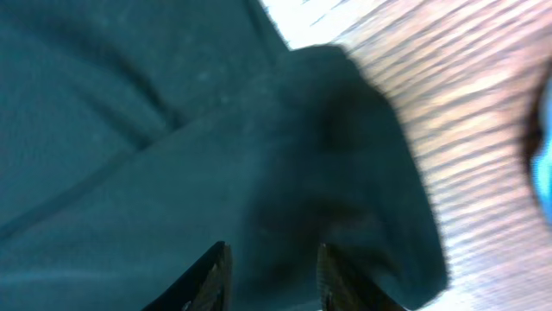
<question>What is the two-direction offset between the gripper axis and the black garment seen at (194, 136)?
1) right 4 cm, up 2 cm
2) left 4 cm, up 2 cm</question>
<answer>2</answer>
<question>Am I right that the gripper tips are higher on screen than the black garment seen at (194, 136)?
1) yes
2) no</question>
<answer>2</answer>
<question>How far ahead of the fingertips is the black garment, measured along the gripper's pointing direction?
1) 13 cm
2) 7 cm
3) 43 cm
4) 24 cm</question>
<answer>2</answer>
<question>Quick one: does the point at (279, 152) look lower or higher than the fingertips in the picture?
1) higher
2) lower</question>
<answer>1</answer>
